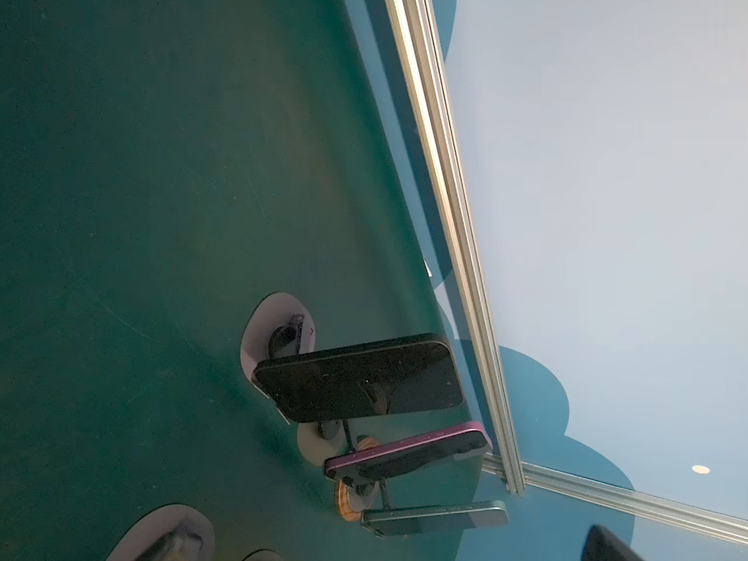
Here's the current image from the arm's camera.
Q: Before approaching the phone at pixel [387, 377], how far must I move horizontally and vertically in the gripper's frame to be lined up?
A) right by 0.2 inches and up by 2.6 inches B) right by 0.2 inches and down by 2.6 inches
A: B
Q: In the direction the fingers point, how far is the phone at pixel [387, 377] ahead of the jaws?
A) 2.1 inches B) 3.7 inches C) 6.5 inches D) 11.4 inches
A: C
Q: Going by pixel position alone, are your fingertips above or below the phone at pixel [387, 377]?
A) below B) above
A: A
